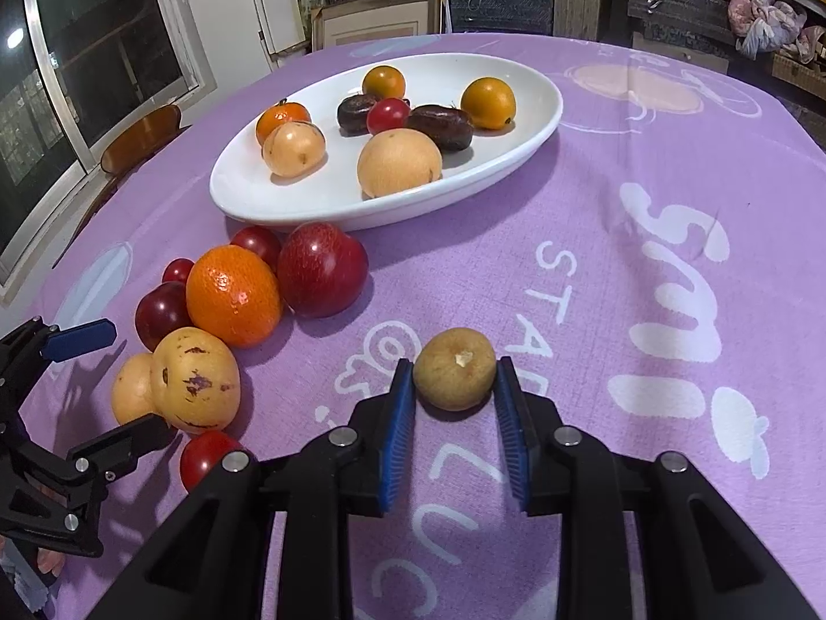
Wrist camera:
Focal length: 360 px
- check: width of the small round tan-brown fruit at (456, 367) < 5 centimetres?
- yep
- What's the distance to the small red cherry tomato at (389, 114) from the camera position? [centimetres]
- 22.2 centimetres
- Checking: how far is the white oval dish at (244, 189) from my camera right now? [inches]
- 8.4 inches
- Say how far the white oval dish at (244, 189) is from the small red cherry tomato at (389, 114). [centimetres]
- 11.5 centimetres
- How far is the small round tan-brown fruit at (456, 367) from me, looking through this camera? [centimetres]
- 11.0 centimetres
